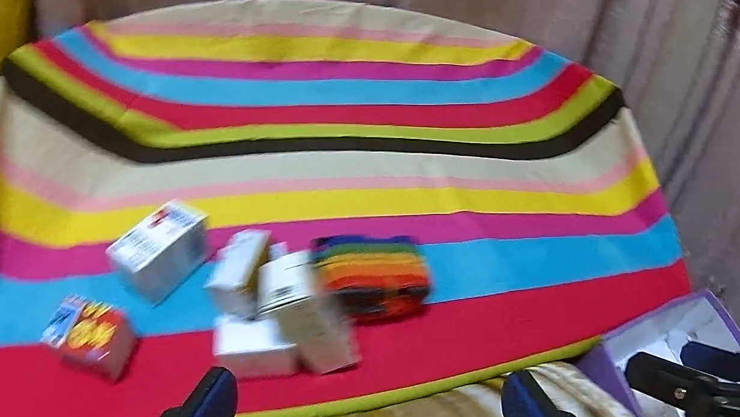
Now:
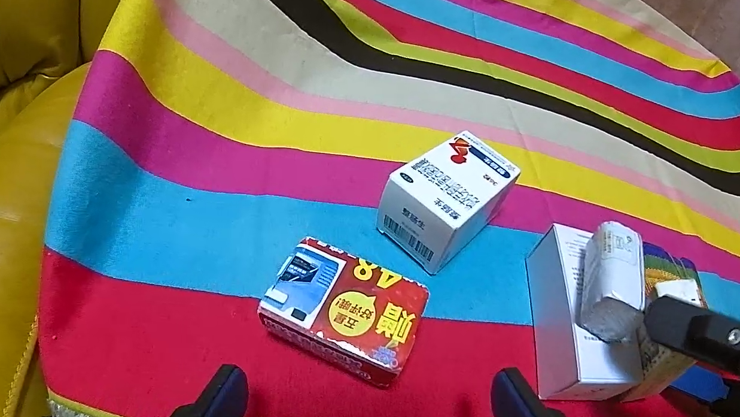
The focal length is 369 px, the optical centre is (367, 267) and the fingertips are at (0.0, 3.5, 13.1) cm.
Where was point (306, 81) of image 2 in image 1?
[98, 189]
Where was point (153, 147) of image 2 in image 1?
[2, 259]
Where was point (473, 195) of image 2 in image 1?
[157, 245]
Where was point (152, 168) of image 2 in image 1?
[3, 271]
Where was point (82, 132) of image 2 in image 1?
out of view
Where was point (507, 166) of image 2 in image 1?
[190, 218]
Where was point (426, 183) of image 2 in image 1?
[131, 245]
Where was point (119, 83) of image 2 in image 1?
out of view
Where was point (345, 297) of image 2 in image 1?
[78, 326]
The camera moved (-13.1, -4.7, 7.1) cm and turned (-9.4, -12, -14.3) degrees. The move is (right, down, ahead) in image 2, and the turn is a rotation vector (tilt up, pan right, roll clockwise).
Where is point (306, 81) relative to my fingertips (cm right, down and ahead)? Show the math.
In image 1: (98, 189)
Lens distortion: too large to triangulate
Estimated depth ≈ 25.7 cm
Right of the camera ≈ -4.8 cm
Down from the camera ≈ -14.4 cm
Offset = (right, down, depth) − fingertips = (-4.8, -14.4, 25.7) − (0.0, 3.5, 13.1) = (-4.8, -17.9, 12.6) cm
Is that point where the fingertips would close? no
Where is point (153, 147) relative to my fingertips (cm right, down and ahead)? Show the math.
In image 1: (2, 259)
Lens distortion: too large to triangulate
Estimated depth ≈ 18.0 cm
Right of the camera ≈ -12.5 cm
Down from the camera ≈ -7.0 cm
Offset = (right, down, depth) − fingertips = (-12.5, -7.0, 18.0) − (0.0, 3.5, 13.1) = (-12.5, -10.5, 4.9) cm
Is that point where the fingertips would close? no
